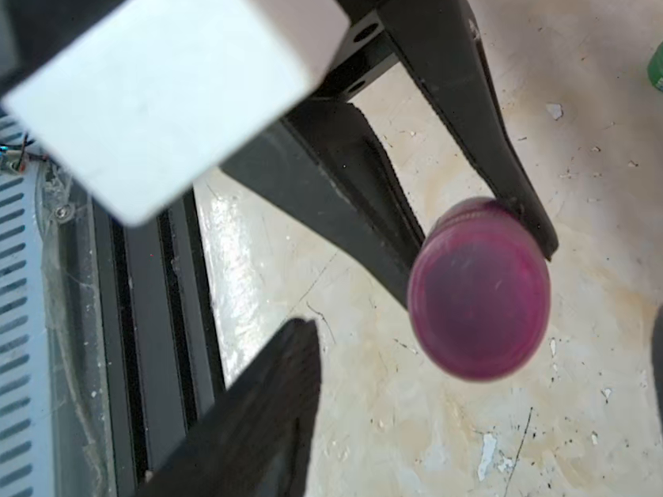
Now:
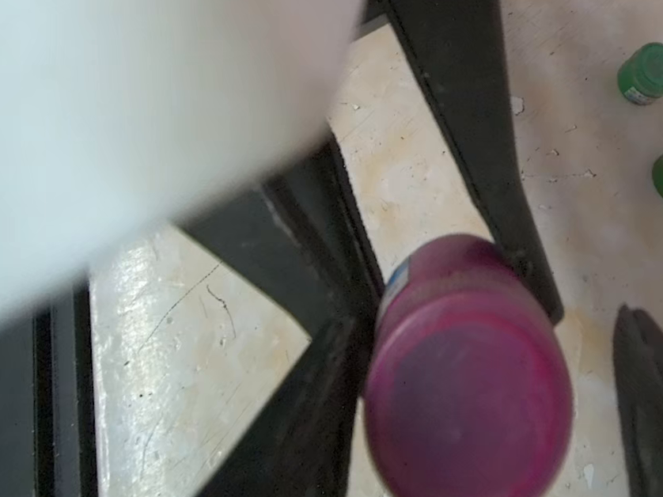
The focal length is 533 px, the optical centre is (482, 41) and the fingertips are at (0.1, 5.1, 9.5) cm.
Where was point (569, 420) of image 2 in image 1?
[548, 307]
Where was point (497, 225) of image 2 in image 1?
[489, 186]
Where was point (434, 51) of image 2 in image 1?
[426, 63]
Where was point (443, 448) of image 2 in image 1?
[464, 326]
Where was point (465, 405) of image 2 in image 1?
[474, 295]
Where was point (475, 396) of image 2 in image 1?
[480, 288]
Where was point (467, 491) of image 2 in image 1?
[483, 354]
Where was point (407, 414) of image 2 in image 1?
[438, 306]
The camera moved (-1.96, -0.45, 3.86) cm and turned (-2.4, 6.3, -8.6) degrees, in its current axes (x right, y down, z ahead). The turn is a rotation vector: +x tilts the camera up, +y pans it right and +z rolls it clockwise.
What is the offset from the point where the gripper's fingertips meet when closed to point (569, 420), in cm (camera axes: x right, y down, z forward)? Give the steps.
Match in image 1: (548, 307)
Lens distortion: small
Without the rotation = (548, 307) rotated by (2.4, -6.3, 8.6) degrees = (451, 281)
Parallax in y = 281 − 420 = -139 px
Pixels from centre = 281 − 41 = 240 px
Depth = (focal length × move down − pixels from centre × move ahead) / parallax = (533 × (-0.45) − 240 × 3.86) / (-139) = (-239.85 − 926.4) / (-139) = -1166.25 / (-139) = 8.4 cm
Right of the camera ≈ 1.4 cm
Down from the camera ≈ 5.6 cm
Offset = (right, down, depth) − fingertips = (1.4, 5.6, 8.4) − (0.1, 5.1, 9.5) = (1.3, 0.5, -1.1) cm
Is that point where the fingertips would close? yes
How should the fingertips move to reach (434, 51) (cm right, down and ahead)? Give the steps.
Match in image 1: (426, 63)
Lens distortion: small
Without the rotation = (426, 63) rotated by (2.4, -6.3, 8.6) degrees = (365, 28)
Parallax in x = 365 − 434 = -69 px
Pixels from centre = 365 − 482 = -117 px
Depth = (focal length × move right − pixels from centre × move ahead) / parallax = (533 × (-1.96) − (-117) × 3.86) / (-69) = (-1044.68 − (-451.62)) / (-69) = -593.06 / (-69) = 8.6 cm
Right of the camera = (x − centre x) × depth / focal length = (434 − 482) × 8.6 / 533 = -0.8 cm
Down from the camera = (y − centre y) × depth / focal length = (51 − 41) × 8.6 / 533 = 0.2 cm
Offset = (right, down, depth) − fingertips = (-0.8, 0.2, 8.6) − (0.1, 5.1, 9.5) = (-0.9, -4.9, -0.9) cm
Is that point where the fingertips would close? no
